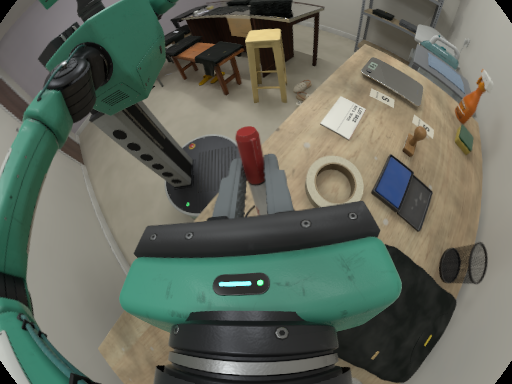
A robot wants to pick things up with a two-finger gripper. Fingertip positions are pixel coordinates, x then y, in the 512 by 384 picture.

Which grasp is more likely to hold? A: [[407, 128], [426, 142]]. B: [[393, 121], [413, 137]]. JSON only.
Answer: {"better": "A", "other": "finger_hits_object"}

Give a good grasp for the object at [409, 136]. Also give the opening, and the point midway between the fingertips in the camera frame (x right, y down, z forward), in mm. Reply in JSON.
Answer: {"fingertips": [[408, 129], [424, 142]], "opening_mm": 50, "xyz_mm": [369, -129, 296]}

